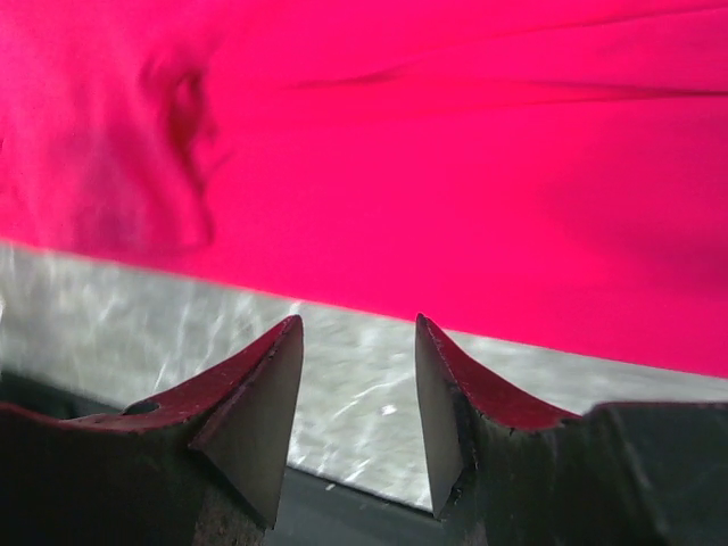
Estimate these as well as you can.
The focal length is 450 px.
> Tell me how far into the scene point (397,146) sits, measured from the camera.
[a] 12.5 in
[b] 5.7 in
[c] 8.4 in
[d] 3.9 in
[c] 8.4 in
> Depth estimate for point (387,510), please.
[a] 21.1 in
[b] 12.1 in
[b] 12.1 in
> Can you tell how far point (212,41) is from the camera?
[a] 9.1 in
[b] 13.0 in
[a] 9.1 in
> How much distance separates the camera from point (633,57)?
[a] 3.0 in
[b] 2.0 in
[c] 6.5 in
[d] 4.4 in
[c] 6.5 in
